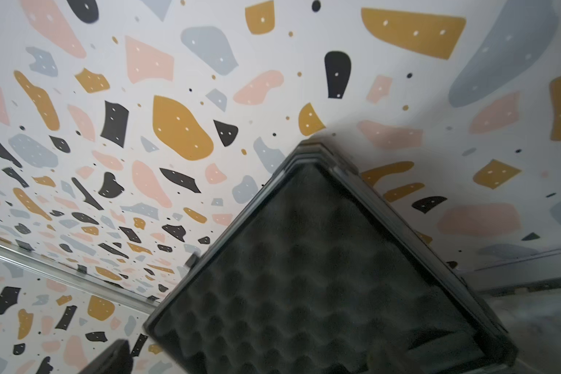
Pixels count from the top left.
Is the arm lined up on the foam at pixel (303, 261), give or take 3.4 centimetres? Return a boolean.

false

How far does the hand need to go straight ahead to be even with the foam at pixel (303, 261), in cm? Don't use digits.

twelve centimetres

